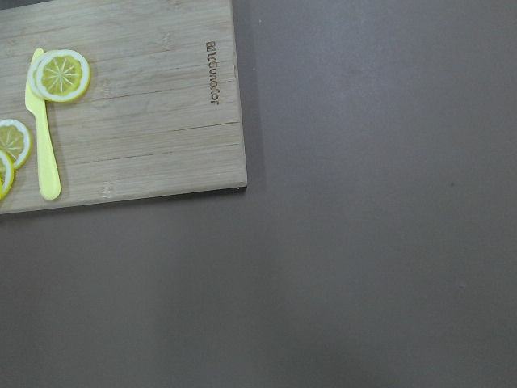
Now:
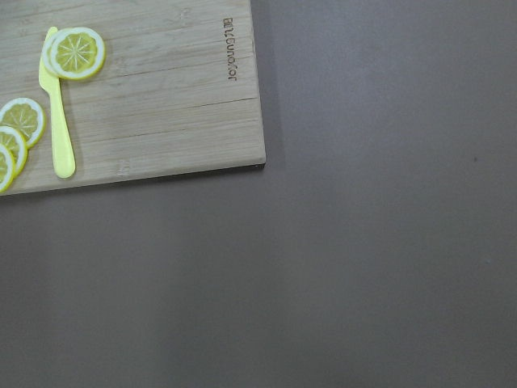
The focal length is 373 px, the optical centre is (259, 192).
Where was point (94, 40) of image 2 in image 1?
[79, 62]
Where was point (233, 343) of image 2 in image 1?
[214, 362]
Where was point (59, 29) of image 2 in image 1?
[45, 51]
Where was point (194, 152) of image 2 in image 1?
[177, 175]
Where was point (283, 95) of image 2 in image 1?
[265, 118]
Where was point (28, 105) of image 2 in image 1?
[15, 127]
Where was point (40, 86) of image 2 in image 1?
[26, 108]
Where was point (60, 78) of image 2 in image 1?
[46, 101]
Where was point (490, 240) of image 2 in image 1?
[465, 264]
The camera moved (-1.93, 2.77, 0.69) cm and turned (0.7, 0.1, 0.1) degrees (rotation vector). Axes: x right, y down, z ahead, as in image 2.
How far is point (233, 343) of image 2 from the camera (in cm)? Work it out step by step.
In image 1: (214, 362)
Lens distortion: small
With the camera's turn undone = (214, 362) rotated by (-0.7, -0.1, -0.1) degrees = (213, 368)
Parallax in y = 368 - 343 = 25 px
Pixels from centre = 368 - 192 = 176 px
Depth = (focal length · move down - pixels from centre · move ahead) / parallax = (373 · 2.77 - 176 · 0.69) / 25 = (1033.21 - 121.44) / 25 = 911.77 / 25 = 36.5 cm
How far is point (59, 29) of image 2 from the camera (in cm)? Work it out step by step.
In image 1: (45, 51)
Lens distortion: small
With the camera's turn undone = (45, 51) rotated by (-0.7, -0.1, -0.1) degrees = (45, 56)
Parallax in y = 56 - 29 = 27 px
Pixels from centre = 56 - 192 = -136 px
Depth = (focal length · move down - pixels from centre · move ahead) / parallax = (373 · 2.77 - (-136) · 0.69) / 27 = (1033.21 - (-93.84)) / 27 = 1127.05 / 27 = 41.7 cm
